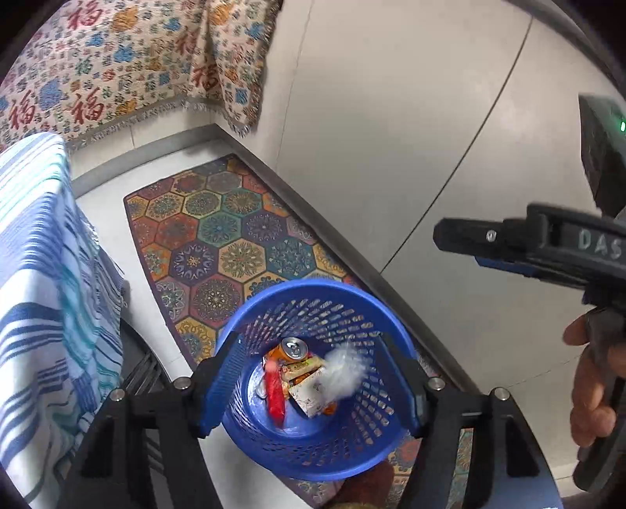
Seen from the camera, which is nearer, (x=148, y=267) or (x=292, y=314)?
(x=292, y=314)

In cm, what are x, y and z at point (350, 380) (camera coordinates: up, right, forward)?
(-19.0, 7.4, 37.8)

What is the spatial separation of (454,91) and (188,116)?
86.9 centimetres

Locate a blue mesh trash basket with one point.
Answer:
(375, 422)

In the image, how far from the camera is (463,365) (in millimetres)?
429

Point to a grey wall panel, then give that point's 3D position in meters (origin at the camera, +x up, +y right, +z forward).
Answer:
[391,137], at (0.226, 0.143, 0.343)

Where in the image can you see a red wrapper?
[273, 391]

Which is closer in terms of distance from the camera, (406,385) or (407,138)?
(406,385)

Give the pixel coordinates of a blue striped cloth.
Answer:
[51,274]

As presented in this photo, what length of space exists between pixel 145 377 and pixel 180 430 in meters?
0.396

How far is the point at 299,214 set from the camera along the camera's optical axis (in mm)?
701

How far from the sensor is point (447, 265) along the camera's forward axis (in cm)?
37.7

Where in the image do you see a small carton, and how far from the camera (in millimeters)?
(310, 397), 382 millimeters

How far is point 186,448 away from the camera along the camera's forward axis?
4.6 cm

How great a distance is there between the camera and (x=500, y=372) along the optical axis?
1.134 feet

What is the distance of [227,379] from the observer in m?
0.089

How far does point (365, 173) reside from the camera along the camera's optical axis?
1.401 feet

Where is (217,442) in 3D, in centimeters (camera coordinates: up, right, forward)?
(-33.7, -17.6, 35.5)

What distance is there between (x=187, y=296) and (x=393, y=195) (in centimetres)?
49.2

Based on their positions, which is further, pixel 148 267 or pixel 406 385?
pixel 148 267

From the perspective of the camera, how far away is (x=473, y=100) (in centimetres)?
20.6

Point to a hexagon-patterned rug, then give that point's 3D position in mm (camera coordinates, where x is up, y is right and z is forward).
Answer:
[219,234], at (98, -242, 624)

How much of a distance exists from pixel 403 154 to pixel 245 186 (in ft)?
1.835
